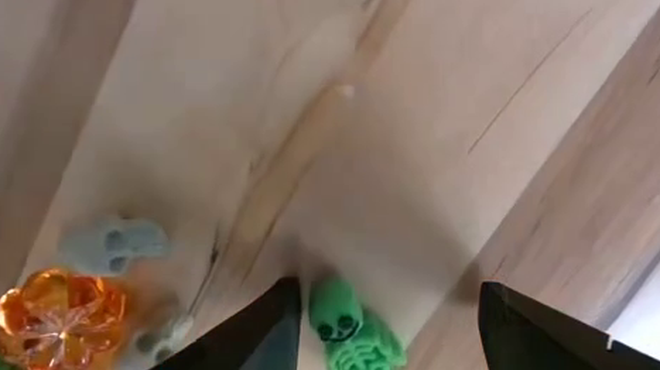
- Seen from the reverse side of a transparent slide of this photo, which side of the green skeleton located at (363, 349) is the faceted translucent orange bead located at (58, 315) on: right or left?
- Right.
- If the green skeleton shifted slightly left in the frame, would the horizontal distance between the green skeleton and the faceted translucent orange bead located at (58, 315) shrink?
- Yes.
